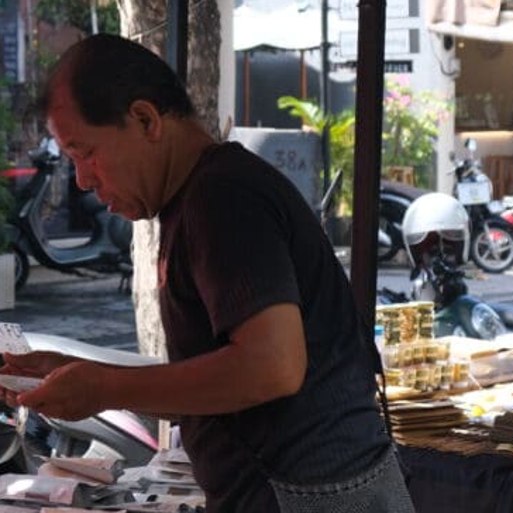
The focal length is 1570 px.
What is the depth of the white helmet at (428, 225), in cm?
673.8
